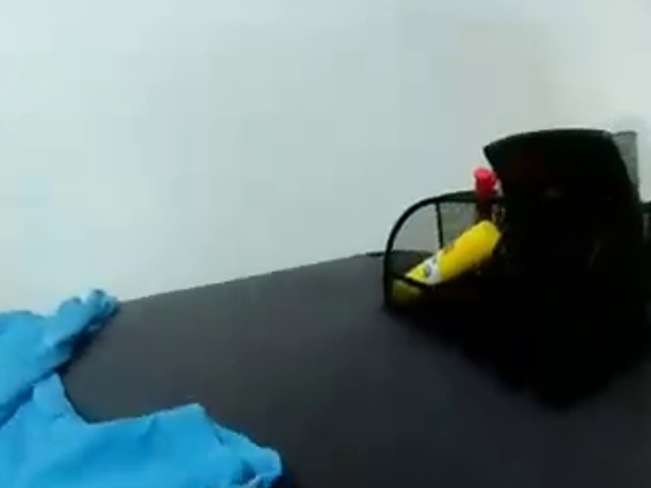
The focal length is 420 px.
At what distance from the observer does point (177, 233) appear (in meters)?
0.60

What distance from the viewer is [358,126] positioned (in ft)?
2.07

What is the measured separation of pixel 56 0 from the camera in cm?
51.0

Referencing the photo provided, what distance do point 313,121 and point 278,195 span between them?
12.9cm

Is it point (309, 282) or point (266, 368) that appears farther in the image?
point (309, 282)

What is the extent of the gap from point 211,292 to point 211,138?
9.08 inches

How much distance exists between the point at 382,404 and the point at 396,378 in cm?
3.1

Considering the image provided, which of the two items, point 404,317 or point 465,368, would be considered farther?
point 404,317

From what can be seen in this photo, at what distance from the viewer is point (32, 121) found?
0.53 metres

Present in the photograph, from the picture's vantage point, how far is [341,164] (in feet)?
2.08

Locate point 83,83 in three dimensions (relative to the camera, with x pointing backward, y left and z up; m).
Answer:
(-0.543, 0.363, 0.271)

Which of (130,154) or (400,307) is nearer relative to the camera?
(400,307)

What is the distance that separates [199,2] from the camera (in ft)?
1.84

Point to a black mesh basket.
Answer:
(506, 254)

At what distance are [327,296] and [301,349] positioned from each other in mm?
142

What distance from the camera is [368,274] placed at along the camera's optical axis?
526 mm

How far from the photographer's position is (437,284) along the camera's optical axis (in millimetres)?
328

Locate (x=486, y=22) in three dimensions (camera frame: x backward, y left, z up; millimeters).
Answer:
(-648, -314, 409)
